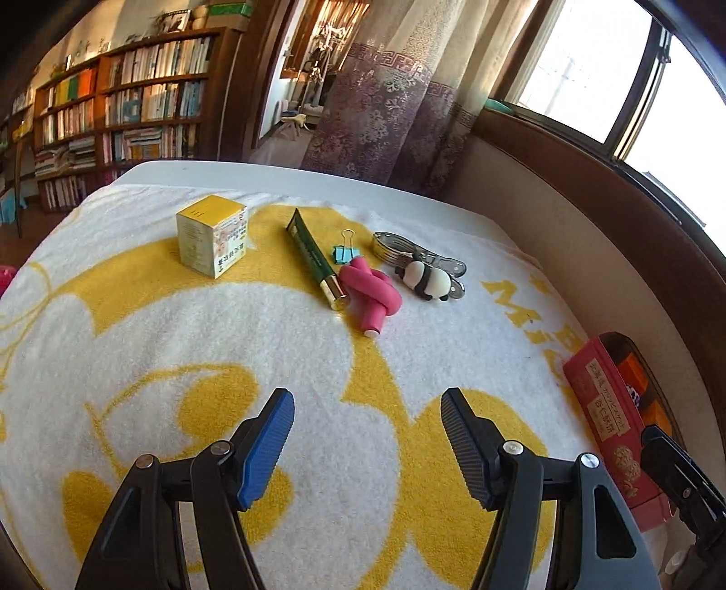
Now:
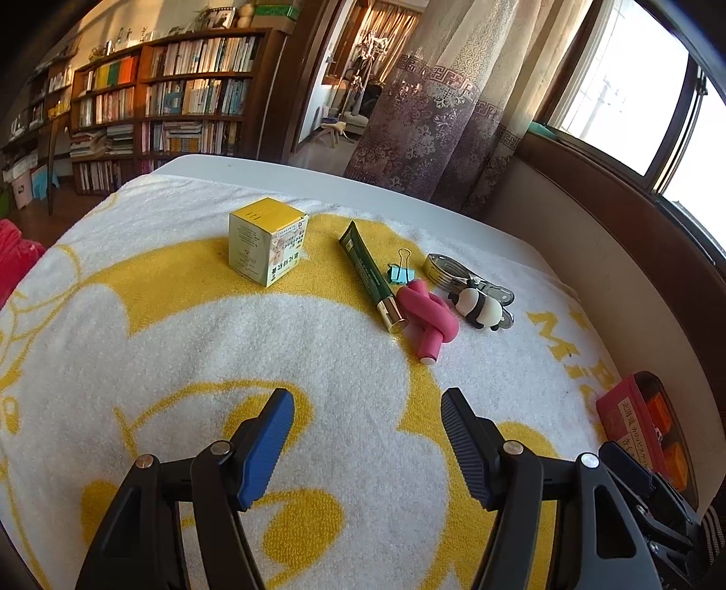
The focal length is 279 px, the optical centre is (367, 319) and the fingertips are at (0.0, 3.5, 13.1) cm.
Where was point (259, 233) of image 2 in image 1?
[202, 228]
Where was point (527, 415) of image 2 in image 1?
[484, 381]
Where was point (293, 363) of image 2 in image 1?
[239, 345]
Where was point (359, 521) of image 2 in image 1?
[307, 491]
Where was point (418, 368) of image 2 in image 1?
[362, 341]
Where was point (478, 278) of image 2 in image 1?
[427, 252]
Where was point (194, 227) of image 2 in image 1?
[150, 231]
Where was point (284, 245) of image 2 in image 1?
[227, 237]
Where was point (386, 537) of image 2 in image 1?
[337, 507]
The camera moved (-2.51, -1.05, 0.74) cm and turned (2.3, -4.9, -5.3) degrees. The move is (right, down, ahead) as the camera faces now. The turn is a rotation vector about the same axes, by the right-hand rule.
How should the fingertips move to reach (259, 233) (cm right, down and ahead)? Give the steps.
In image 1: (202, 228)
Lens distortion: too large to triangulate
Estimated depth ≈ 17.6 cm
Right of the camera ≈ -7.4 cm
Down from the camera ≈ -5.9 cm
Offset = (right, down, depth) - fingertips = (-7.4, -5.9, 17.6) - (0.0, 3.5, 13.1) = (-7.4, -9.4, 4.5) cm
If I closed now, would that point be between the fingertips? no
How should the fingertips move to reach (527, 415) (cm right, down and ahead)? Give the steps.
In image 1: (484, 381)
Lens distortion: too large to triangulate
Estimated depth ≈ 19.9 cm
Right of the camera ≈ 13.7 cm
Down from the camera ≈ 8.1 cm
Offset = (right, down, depth) - fingertips = (13.7, 8.1, 19.9) - (0.0, 3.5, 13.1) = (13.7, 4.6, 6.8) cm
If I closed now, would that point be between the fingertips? no
